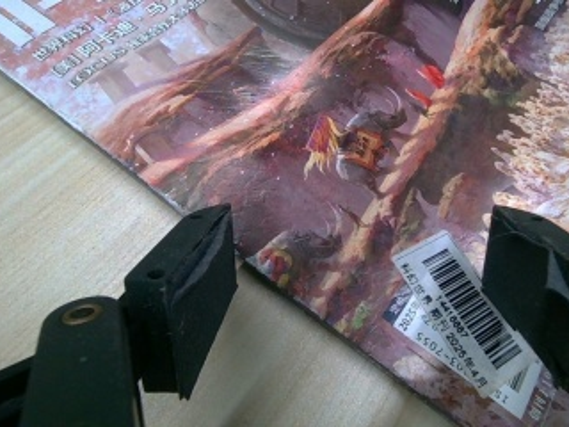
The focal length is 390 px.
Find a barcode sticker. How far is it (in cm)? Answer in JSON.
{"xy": [493, 351], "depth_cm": 9.7}
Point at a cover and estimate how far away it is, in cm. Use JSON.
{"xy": [358, 118], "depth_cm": 12.5}
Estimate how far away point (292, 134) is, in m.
0.12
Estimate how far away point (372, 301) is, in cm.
10.0
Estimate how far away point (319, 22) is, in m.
0.14
